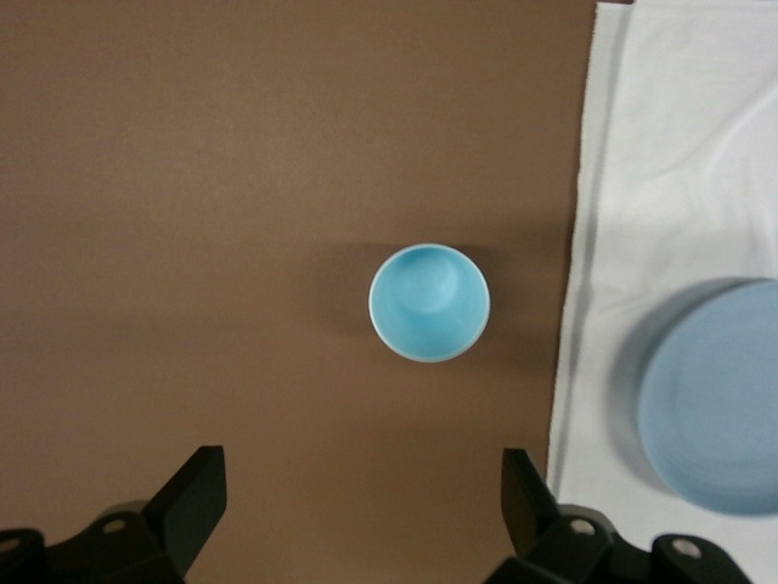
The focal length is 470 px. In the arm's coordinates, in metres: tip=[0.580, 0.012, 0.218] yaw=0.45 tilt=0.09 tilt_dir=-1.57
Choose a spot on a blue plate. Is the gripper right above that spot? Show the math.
Blue plate: at (717, 397)
Going straight down, the gripper lands at: (391, 327)
Gap right in the picture: about 0.266 m
Gap up in the picture: about -0.061 m
Picture right, in the arm's axes = (cos(yaw), sin(yaw)) = (cos(0.45), sin(0.45)) = (0.900, 0.435)
Picture up, in the arm's axes = (-sin(yaw), cos(yaw)) = (-0.435, 0.900)
Move = gap right * picture right + gap up * picture up = 0.266 * (0.900, 0.435) + (-0.061) * (-0.435, 0.900) = (0.266, 0.061) m
New position = tip + move = (0.580, 0.012) + (0.266, 0.061) = (0.846, 0.073) m
Length of the move = sqrt(0.266^2 + 0.061^2) = 0.273 m
Lined up (within 0.02 m)? 0.273 >= 0.02, so no
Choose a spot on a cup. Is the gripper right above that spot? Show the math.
Cup: at (428, 304)
Going straight down, the gripper lands at: (391, 327)
Gap right in the picture: about 0.031 m
Gap up in the picture: about 0.020 m
Picture right, in the arm's axes = (cos(yaw), sin(yaw)) = (cos(0.45), sin(0.45)) = (0.900, 0.435)
Picture up, in the arm's axes = (-sin(yaw), cos(yaw)) = (-0.435, 0.900)
Move = gap right * picture right + gap up * picture up = 0.031 * (0.900, 0.435) + 0.020 * (-0.435, 0.900) = (0.019, 0.031) m
New position = tip + move = (0.580, 0.012) + (0.019, 0.031) = (0.599, 0.043) m
Length of the move = sqrt(0.019^2 + 0.031^2) = 0.036 m
Lined up (within 0.02 m)? 0.036 >= 0.02, so no
